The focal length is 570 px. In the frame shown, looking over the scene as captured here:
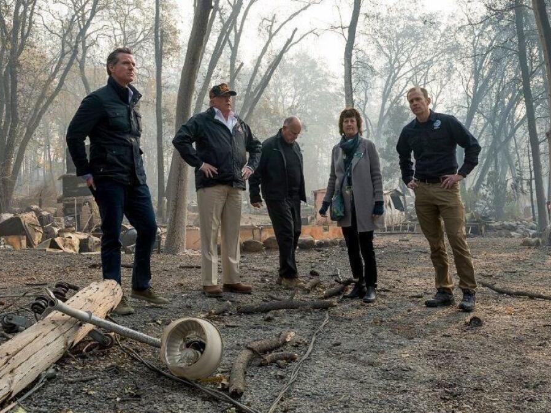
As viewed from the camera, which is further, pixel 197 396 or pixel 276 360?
pixel 276 360

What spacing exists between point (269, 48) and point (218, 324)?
29.1 meters

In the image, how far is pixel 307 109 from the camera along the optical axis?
251ft

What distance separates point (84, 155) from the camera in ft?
15.4

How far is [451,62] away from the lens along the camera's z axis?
43.2 meters

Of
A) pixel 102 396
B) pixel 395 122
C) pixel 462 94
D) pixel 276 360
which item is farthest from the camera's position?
pixel 462 94

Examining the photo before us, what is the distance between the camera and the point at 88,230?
63.7 ft

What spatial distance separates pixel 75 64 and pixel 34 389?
34.3 m

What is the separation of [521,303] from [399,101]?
4272 centimetres

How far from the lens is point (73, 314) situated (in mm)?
3439

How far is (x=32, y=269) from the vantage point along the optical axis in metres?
8.50

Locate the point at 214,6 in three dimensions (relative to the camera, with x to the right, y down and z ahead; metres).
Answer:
(-2.36, -7.80, 22.17)

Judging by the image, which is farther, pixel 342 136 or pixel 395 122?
pixel 395 122

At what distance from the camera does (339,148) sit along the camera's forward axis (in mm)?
6071

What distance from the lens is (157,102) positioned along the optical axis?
2467 cm

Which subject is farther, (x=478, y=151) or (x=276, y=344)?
(x=478, y=151)

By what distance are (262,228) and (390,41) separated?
35.4 meters

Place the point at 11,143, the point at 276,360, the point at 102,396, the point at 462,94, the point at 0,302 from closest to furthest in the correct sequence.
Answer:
the point at 102,396 → the point at 276,360 → the point at 0,302 → the point at 11,143 → the point at 462,94

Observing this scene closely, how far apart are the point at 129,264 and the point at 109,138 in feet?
13.6

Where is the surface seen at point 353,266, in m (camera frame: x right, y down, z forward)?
(0.85, 0.65, 6.10)

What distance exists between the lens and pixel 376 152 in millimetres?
6154

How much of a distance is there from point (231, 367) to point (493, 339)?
6.86ft

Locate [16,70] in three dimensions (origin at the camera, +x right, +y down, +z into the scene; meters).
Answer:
(-9.53, -5.01, 21.02)
